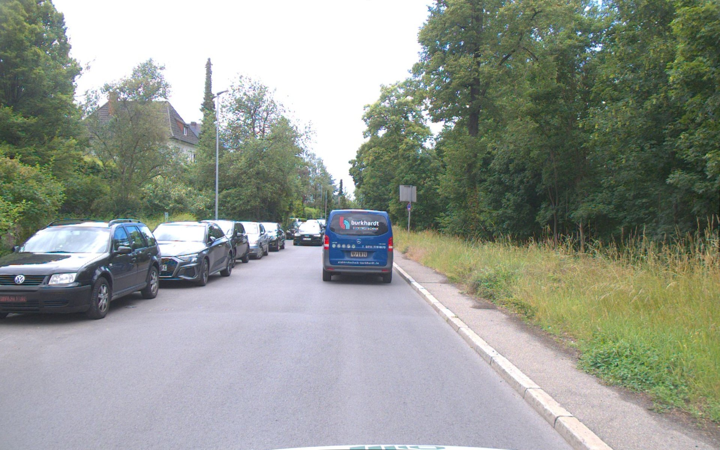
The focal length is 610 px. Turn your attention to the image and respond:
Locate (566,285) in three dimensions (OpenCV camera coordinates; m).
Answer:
(3.66, 1.10, 11.01)

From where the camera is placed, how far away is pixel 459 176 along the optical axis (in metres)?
29.0

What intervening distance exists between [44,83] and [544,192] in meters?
27.6

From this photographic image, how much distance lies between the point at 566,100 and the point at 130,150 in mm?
22668

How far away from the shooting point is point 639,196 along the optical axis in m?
29.9

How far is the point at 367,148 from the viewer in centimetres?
6024

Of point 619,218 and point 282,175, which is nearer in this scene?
point 619,218

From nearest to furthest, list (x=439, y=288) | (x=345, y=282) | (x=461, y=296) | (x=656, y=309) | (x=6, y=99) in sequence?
(x=656, y=309) → (x=461, y=296) → (x=439, y=288) → (x=345, y=282) → (x=6, y=99)

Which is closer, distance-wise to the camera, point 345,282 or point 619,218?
point 345,282

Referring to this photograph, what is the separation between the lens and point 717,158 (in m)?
12.0

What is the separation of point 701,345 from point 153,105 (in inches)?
1197

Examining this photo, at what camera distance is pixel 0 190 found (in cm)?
1356

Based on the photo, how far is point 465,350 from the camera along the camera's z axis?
743 centimetres

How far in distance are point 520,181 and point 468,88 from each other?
9.36 m

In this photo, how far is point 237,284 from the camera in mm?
15005

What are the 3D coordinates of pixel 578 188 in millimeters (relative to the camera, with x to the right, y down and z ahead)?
(10579, -1551, 30192)

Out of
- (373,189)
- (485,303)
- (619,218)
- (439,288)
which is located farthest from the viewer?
(373,189)

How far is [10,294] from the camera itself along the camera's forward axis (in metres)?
8.49

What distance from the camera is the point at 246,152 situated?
4935cm

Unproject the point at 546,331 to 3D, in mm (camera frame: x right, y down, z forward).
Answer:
(2554, 1491, 8574)

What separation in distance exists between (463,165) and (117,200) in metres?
18.3

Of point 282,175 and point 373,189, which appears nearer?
point 282,175

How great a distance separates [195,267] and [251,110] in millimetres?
41214
